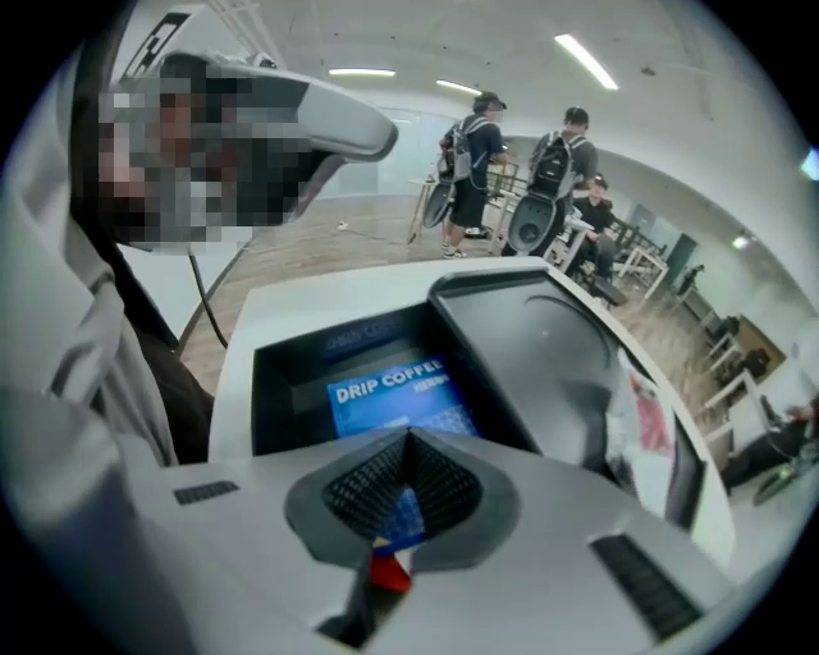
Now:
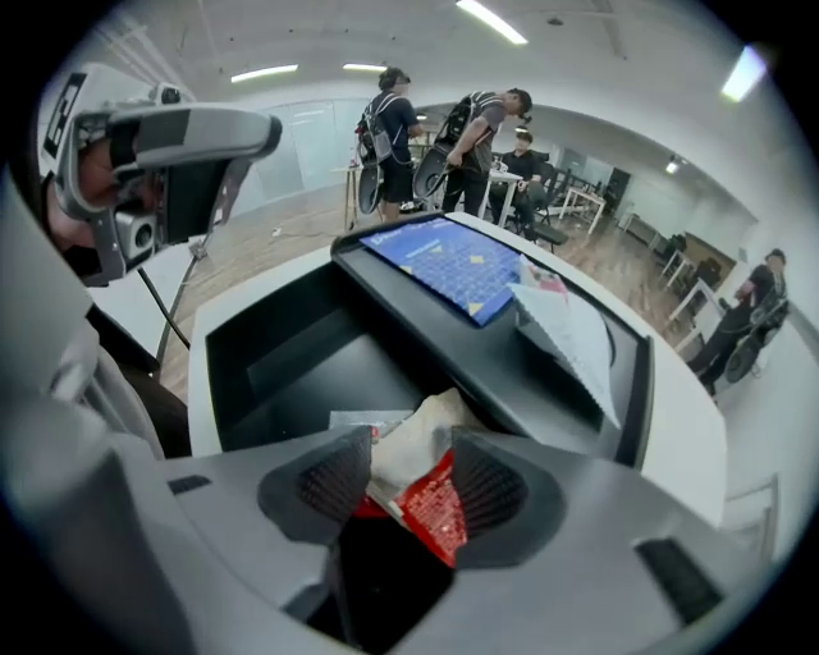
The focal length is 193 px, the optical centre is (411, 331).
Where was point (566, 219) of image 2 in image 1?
[625, 278]
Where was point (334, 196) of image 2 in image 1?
[405, 205]
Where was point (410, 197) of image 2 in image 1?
[477, 223]
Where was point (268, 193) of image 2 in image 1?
[342, 188]
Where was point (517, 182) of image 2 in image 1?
[588, 231]
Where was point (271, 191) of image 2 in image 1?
[346, 186]
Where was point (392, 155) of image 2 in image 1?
[469, 177]
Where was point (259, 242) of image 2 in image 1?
[323, 231]
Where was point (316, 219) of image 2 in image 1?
[383, 223]
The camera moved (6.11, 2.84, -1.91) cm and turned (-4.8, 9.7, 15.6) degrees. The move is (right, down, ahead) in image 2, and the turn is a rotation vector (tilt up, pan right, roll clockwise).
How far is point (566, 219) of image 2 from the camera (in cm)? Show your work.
In image 1: (625, 278)
Lens distortion: too large to triangulate
Depth by eye ≈ 306.4 cm
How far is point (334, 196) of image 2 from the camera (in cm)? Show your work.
In image 1: (405, 205)
Lens distortion: too large to triangulate
Depth by eye ≈ 322.8 cm
